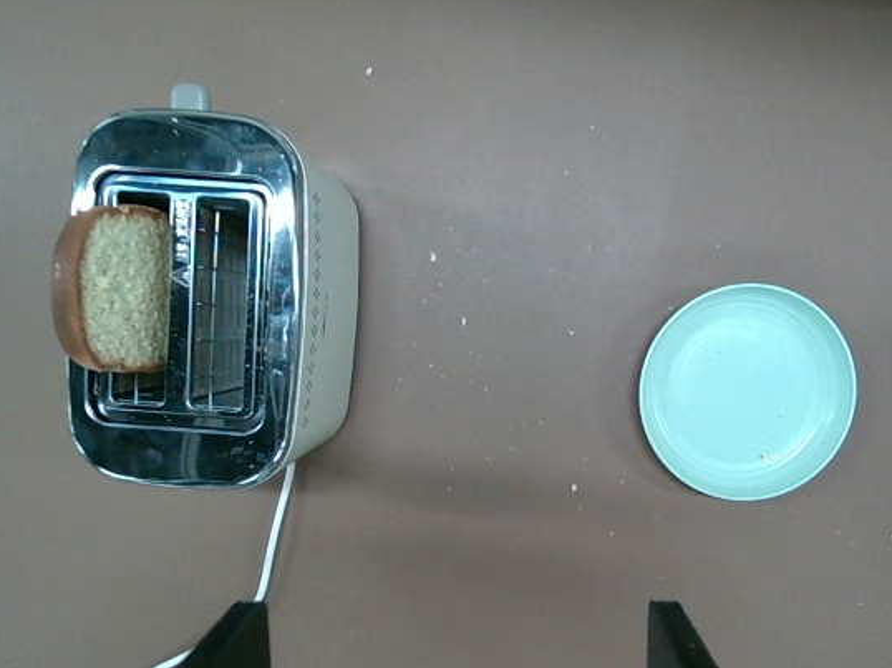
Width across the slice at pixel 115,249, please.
7.4cm

